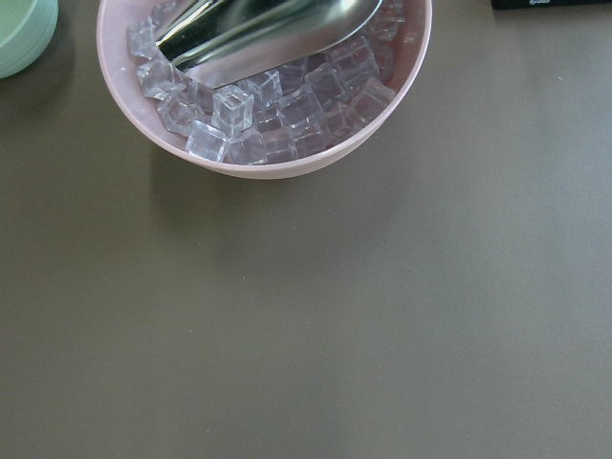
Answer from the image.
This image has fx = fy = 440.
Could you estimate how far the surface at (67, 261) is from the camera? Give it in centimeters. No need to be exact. 34 centimeters.
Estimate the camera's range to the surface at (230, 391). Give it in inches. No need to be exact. 12 inches.
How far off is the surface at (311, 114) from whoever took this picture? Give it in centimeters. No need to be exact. 29 centimeters.
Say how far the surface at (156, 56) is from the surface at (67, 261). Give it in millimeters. 168 millimeters.
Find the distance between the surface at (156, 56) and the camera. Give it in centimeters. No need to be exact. 29 centimeters.
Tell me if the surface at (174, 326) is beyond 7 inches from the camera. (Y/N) Y.
